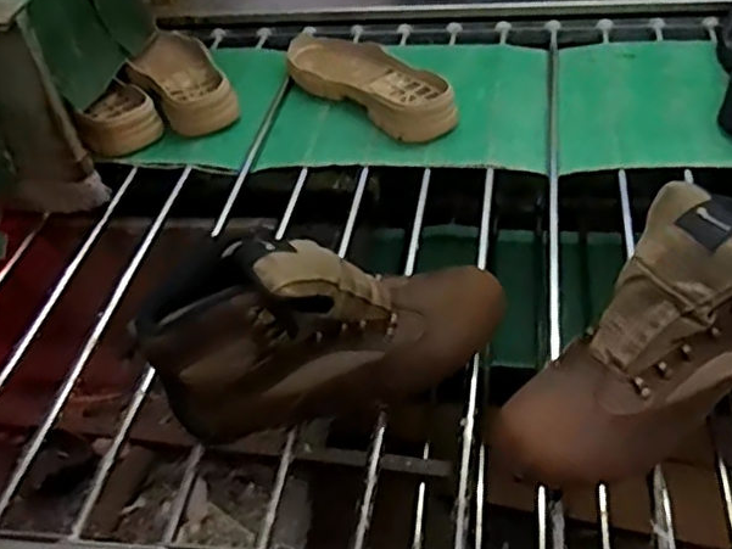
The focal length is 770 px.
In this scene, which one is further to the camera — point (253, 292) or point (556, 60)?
point (556, 60)

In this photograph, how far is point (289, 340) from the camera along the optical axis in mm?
555

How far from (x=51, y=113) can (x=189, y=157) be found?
0.612 feet

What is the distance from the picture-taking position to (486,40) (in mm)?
1064

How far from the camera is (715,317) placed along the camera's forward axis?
1.699 ft

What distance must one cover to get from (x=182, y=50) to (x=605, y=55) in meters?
0.576

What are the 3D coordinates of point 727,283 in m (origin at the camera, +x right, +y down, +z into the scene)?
(0.239, 0.006, 0.494)

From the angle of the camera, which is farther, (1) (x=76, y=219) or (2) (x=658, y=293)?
(1) (x=76, y=219)

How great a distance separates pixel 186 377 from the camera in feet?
1.822

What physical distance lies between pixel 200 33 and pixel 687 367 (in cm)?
85.3

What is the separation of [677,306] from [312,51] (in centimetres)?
67.7

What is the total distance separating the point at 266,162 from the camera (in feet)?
2.944

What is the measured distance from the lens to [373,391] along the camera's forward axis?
2.036ft

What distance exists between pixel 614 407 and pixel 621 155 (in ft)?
1.299

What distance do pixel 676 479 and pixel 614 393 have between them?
65.1cm

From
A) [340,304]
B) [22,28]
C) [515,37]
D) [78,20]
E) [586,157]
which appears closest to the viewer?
[340,304]

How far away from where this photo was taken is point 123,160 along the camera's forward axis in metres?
0.914

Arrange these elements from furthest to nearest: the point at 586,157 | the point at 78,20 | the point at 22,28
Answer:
the point at 78,20, the point at 586,157, the point at 22,28

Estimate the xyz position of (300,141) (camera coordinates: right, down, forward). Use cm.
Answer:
(-7.8, -15.9, 92.7)

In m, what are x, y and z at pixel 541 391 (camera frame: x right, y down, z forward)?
(0.127, 0.084, 0.547)

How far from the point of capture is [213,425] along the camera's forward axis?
585 millimetres

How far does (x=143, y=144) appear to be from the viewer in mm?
921

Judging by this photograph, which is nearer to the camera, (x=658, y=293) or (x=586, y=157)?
(x=658, y=293)
